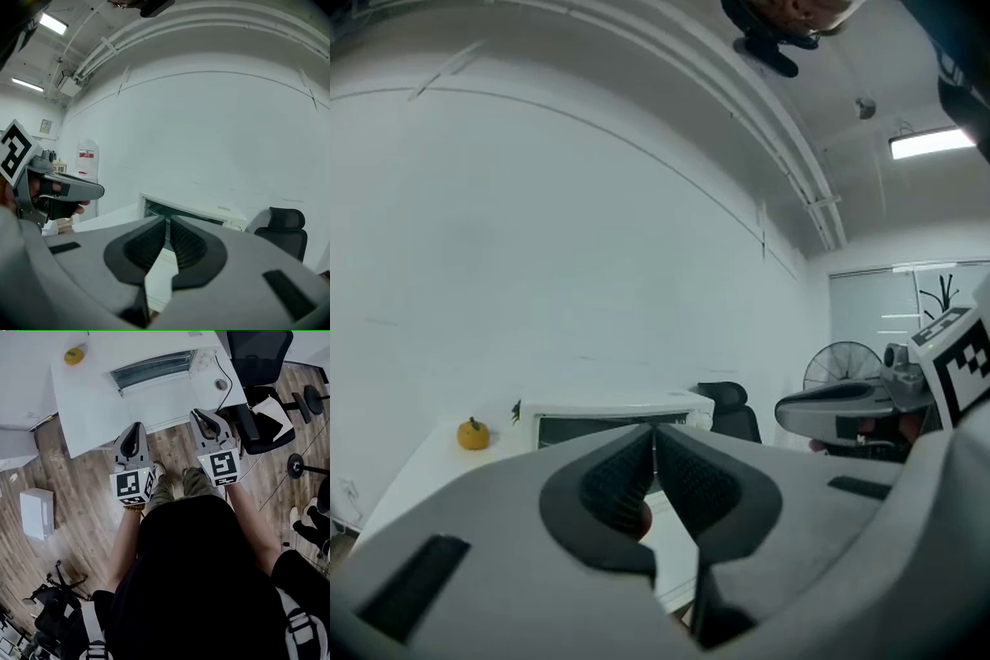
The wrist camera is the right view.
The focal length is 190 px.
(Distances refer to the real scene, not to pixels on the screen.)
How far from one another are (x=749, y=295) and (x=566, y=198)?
1.273m

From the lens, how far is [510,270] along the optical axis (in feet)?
1.755

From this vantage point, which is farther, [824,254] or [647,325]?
[824,254]

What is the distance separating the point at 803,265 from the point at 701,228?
2117mm

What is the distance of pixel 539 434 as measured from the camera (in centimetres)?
26.1

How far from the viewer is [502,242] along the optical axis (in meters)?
0.515

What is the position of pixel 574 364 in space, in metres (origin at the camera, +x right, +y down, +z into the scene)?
(-0.309, 0.124, 0.661)

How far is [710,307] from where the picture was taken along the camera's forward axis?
109.0cm

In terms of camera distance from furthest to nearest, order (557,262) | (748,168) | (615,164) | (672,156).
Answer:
(748,168), (672,156), (615,164), (557,262)

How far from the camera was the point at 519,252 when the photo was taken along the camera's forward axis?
550mm

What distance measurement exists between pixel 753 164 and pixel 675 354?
7.381 ft

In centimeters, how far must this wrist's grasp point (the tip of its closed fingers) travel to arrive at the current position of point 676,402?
31.5

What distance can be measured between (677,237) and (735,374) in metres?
0.917

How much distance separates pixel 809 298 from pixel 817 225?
943 mm

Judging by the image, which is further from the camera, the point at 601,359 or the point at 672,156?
the point at 672,156

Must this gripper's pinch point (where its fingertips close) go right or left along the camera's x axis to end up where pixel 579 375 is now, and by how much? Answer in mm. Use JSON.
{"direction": "left", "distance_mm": 298}

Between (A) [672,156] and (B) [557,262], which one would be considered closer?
(B) [557,262]

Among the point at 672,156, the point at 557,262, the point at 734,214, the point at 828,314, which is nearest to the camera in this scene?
the point at 557,262

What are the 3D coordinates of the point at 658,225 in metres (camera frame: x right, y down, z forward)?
(-0.007, -0.510, 0.888)

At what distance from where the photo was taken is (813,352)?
2.135 meters

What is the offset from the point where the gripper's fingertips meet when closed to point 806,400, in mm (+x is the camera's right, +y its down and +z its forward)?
(129, 10, 38)

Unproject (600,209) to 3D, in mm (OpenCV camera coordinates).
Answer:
(-249, -508, 720)

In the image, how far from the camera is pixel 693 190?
1.046 m

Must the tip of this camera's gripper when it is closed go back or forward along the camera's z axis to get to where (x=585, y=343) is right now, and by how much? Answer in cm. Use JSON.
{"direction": "forward", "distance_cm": 57.9}

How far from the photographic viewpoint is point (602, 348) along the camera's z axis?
725 mm

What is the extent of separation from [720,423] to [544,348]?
88.1 centimetres

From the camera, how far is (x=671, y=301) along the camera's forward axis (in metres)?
0.922
